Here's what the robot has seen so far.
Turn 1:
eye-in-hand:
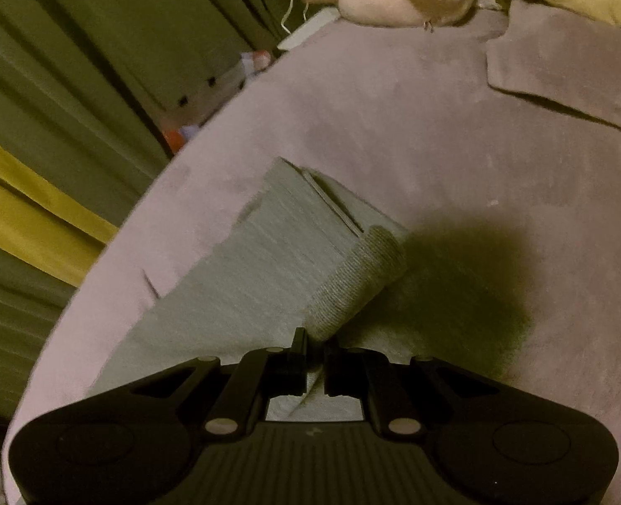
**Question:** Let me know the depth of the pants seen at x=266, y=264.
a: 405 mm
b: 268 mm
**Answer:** b

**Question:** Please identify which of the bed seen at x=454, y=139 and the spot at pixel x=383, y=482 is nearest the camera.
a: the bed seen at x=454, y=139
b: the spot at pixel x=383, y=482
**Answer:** b

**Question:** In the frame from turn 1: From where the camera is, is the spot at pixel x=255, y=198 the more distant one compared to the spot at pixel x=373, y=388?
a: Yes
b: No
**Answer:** a

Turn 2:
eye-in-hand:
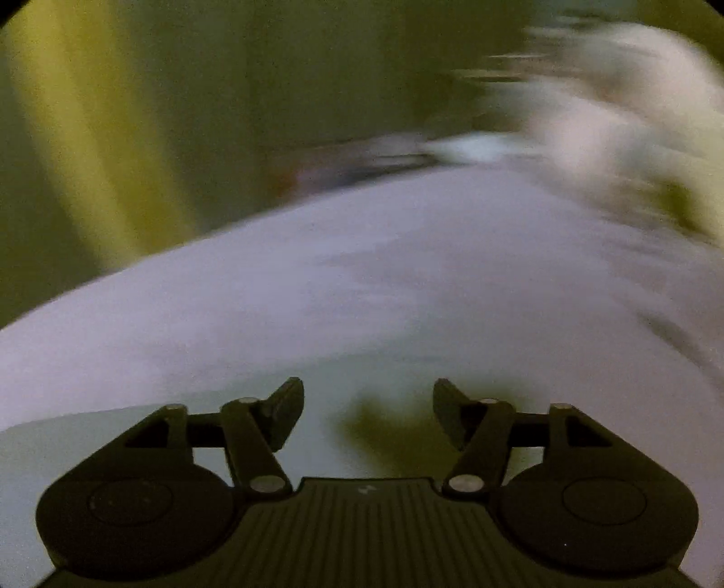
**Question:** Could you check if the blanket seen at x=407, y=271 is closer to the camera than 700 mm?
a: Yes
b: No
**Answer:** a

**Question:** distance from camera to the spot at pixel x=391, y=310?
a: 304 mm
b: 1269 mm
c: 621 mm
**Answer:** a

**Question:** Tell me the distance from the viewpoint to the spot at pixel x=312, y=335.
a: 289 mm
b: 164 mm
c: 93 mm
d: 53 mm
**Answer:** a

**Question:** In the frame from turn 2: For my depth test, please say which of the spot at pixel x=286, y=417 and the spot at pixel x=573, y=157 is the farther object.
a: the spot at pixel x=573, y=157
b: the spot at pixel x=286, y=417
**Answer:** a

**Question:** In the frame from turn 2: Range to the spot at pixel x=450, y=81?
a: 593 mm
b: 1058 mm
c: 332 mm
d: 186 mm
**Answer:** b

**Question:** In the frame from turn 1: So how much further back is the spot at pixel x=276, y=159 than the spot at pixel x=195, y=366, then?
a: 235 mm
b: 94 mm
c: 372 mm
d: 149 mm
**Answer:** a

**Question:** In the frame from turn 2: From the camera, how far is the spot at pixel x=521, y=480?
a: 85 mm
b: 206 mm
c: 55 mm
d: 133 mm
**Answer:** c

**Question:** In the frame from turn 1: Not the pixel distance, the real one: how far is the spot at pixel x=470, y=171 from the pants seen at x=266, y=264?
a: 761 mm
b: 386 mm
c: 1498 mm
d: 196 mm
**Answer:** d

